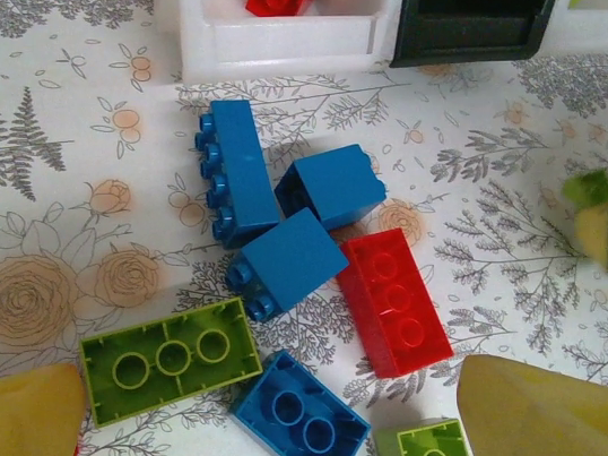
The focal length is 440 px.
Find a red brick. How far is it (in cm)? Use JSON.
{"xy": [393, 300], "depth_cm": 20.5}
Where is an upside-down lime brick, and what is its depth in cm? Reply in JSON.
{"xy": [171, 356], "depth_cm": 17.3}
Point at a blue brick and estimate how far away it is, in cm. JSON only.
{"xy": [301, 419], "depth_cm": 17.8}
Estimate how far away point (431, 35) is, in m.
0.252
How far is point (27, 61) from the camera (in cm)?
22.2
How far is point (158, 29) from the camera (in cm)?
25.1
